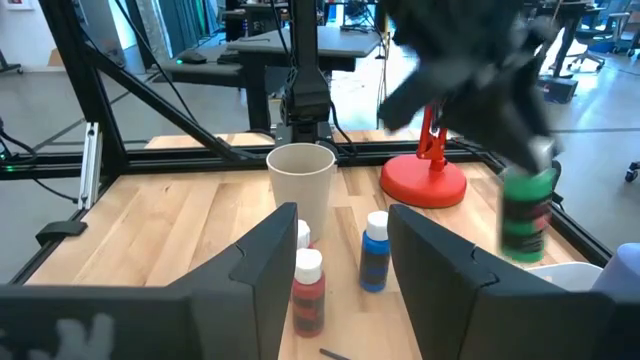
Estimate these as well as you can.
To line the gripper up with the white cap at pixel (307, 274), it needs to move 1.9 centimeters left.
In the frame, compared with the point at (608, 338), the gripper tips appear higher.
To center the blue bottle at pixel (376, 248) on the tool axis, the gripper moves 5.3 centimeters right and 13.4 centimeters down.
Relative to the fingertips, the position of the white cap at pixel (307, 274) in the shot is lower.
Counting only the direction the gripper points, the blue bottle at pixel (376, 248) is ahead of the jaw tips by 20.6 centimeters.
